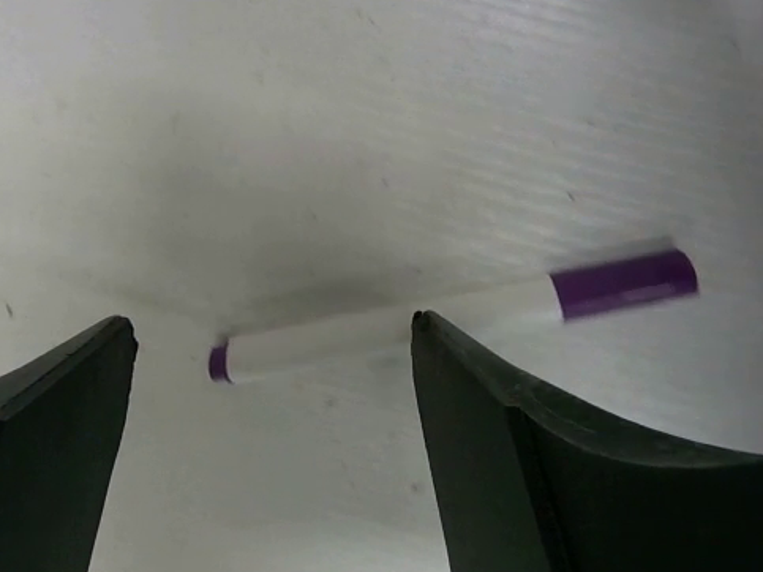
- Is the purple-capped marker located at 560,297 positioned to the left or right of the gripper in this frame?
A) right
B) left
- A
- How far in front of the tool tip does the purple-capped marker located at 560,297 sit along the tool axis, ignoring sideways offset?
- 0.6cm
